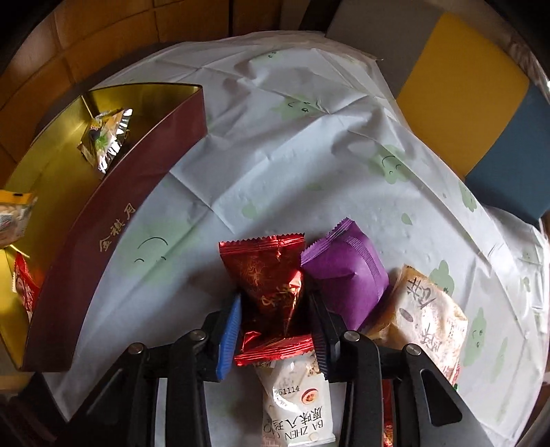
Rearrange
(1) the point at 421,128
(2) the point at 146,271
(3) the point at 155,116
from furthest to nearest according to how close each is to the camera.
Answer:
(1) the point at 421,128, (3) the point at 155,116, (2) the point at 146,271

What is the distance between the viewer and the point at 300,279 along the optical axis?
10.7 centimetres

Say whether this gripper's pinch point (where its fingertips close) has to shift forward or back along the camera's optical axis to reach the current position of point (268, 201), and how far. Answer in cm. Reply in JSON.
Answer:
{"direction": "forward", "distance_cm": 3.0}

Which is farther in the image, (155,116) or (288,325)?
(155,116)

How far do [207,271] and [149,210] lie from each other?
0.226 feet

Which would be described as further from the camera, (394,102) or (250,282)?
(394,102)

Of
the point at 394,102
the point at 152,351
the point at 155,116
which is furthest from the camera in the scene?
the point at 394,102

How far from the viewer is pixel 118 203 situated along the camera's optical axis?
0.112 m

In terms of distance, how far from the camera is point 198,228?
143mm

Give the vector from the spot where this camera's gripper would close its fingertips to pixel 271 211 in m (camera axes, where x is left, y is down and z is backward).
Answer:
(0.003, -0.058, -0.027)

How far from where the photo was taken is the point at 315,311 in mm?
93

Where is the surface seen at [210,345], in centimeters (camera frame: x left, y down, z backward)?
(2.4, 4.0, -7.2)

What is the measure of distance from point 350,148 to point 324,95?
0.104 meters

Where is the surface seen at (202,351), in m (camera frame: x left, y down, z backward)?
(0.027, 0.042, -0.070)

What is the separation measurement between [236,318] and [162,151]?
5.09 inches

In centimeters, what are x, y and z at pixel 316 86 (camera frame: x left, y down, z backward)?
(-6.0, -21.7, -23.5)

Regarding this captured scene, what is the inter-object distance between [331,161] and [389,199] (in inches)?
2.48

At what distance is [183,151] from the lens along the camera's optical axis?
0.161 m

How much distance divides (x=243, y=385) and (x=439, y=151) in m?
0.846

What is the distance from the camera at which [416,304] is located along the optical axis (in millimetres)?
107

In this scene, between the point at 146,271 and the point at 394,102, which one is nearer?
the point at 146,271

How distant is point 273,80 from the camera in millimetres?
233

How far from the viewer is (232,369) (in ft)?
0.357

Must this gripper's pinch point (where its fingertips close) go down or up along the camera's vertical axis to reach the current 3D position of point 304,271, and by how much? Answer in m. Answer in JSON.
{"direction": "up", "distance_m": 0.020}

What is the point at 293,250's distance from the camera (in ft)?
0.367

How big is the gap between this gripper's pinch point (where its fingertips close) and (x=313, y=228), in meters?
0.056

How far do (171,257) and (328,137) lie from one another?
0.179 metres
